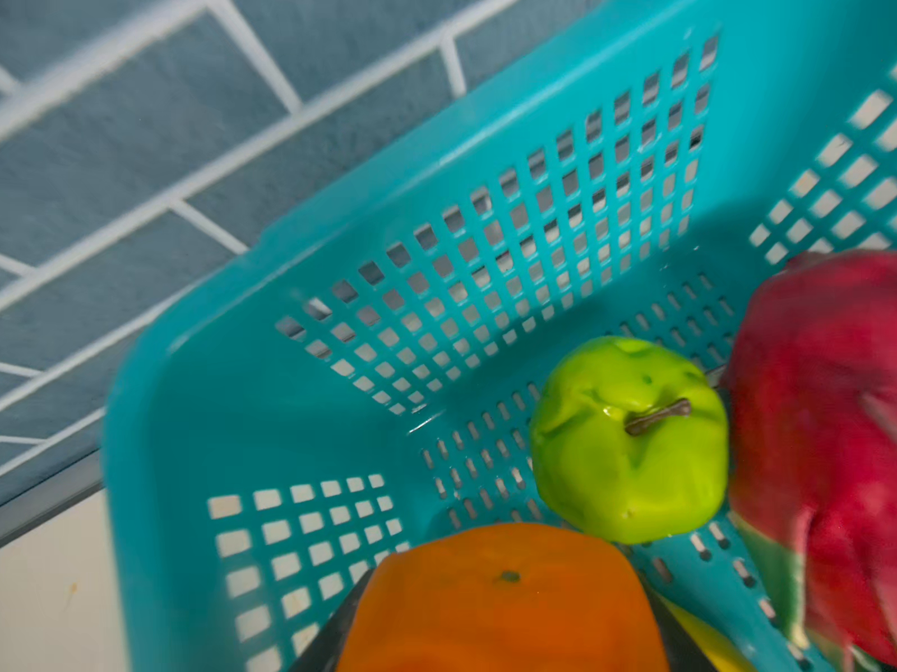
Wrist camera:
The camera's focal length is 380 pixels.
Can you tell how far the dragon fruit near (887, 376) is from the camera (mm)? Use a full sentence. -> The dragon fruit near (887, 376) is at a depth of 85mm.
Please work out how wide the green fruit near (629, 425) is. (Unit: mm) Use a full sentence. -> The true width of the green fruit near (629, 425) is 60mm.
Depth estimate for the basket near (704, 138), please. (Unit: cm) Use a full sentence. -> Measured from the camera, the basket near (704, 138) is 13.9cm away.
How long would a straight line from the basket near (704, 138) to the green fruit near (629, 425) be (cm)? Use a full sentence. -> Measured point to point, the basket near (704, 138) and the green fruit near (629, 425) are 10.5cm apart.
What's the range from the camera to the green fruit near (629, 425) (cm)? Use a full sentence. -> Seen from the camera, the green fruit near (629, 425) lies at a depth of 11.5cm.
